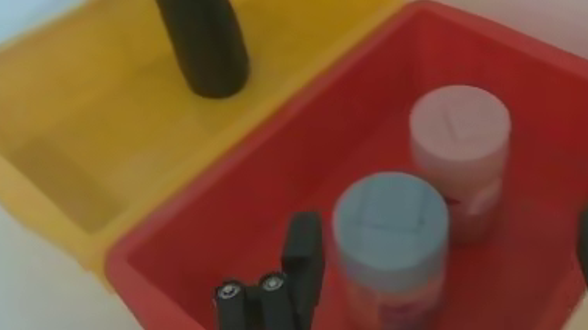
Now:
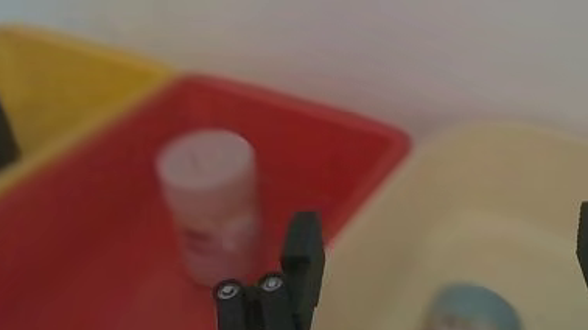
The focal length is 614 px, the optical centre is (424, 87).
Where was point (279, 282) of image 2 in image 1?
on the gripper
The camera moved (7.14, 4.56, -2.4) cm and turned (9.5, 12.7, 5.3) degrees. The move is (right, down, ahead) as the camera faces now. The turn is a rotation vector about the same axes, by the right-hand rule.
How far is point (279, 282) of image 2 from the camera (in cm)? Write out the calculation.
In image 1: it moves with the camera, so can't triangulate
Estimated depth ~ 14.7 cm
